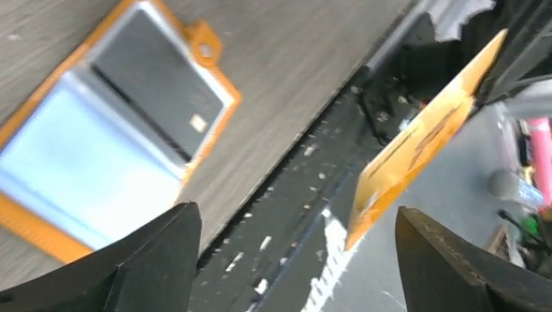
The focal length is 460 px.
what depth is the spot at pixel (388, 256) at 19.9 in
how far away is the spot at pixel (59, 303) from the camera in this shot 2.7 in
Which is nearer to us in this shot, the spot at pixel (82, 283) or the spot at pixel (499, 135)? the spot at pixel (82, 283)
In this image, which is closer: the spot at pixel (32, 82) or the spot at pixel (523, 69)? the spot at pixel (523, 69)
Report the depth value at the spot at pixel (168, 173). 11.6 in
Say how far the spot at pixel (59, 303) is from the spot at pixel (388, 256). 18.5 in
